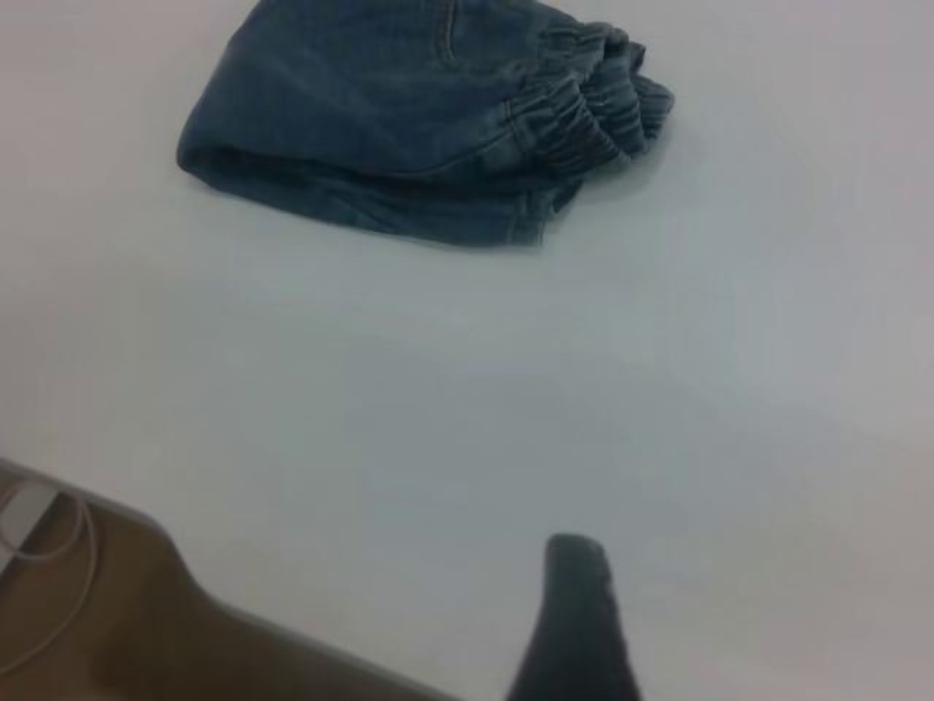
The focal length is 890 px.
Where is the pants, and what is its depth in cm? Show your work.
Location: (396, 119)
Edges: (186, 124), (664, 124)
Apparent span = 664 − 186 = 478 px
True span ≈ 29.6 cm
Depth = focal length × true span ÷ apparent span = 890 × 29.6 ÷ 478 = 55.1 cm
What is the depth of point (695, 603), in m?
0.411
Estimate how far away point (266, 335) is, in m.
0.510
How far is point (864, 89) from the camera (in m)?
0.605
